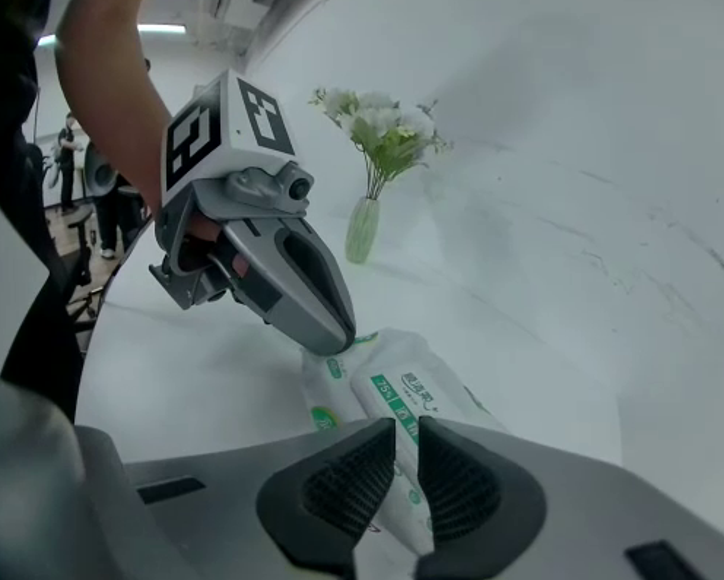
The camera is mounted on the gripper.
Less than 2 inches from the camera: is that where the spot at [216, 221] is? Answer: No.
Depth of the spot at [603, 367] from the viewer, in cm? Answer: 24.5 centimetres.
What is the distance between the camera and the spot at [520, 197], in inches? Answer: 13.9 inches.
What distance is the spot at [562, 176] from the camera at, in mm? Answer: 280 millimetres.
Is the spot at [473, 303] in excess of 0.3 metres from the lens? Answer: Yes.
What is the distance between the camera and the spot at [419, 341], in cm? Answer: 20.9 centimetres.
